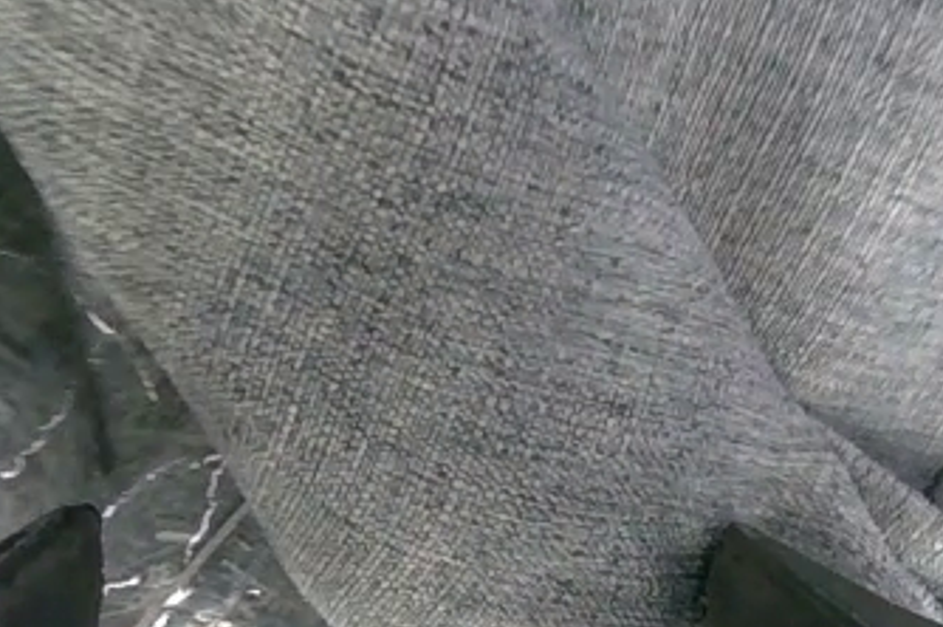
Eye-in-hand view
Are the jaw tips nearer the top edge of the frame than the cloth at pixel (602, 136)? No.
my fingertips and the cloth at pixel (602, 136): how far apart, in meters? Approximately 0.060 m.
